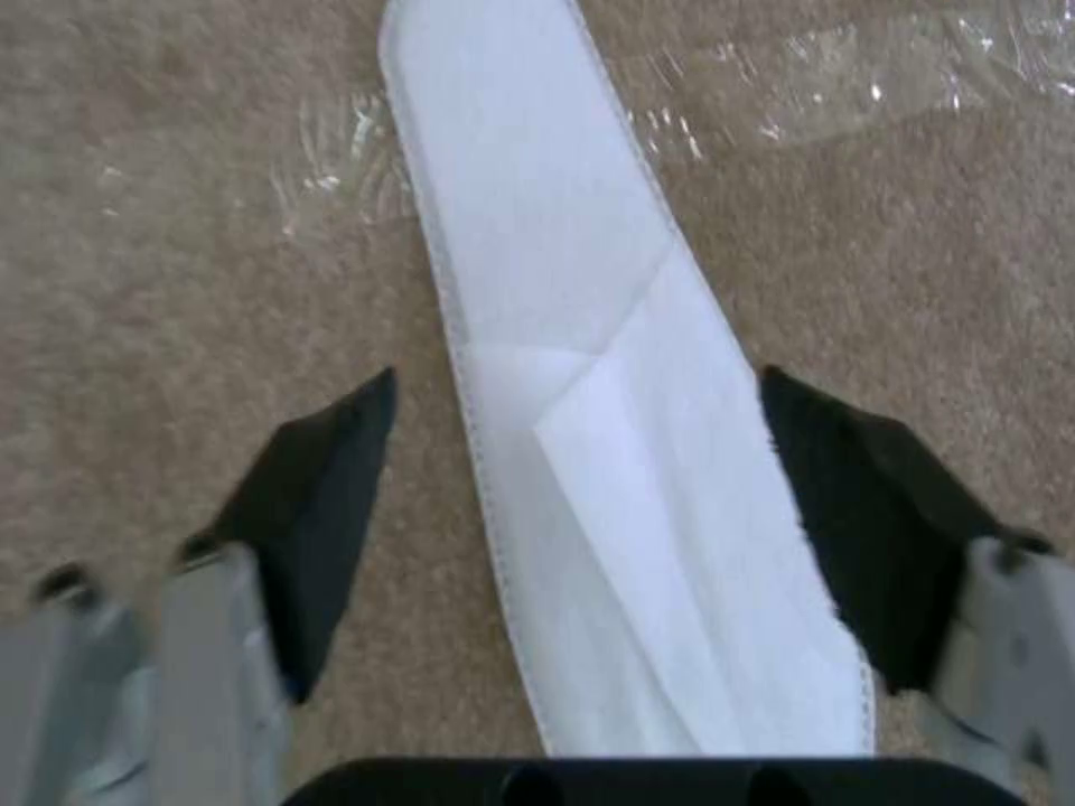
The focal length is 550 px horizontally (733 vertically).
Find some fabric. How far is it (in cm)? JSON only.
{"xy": [673, 628], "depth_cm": 17.3}
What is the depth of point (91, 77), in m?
0.19
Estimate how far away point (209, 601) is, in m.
0.07
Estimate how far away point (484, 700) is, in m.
0.16
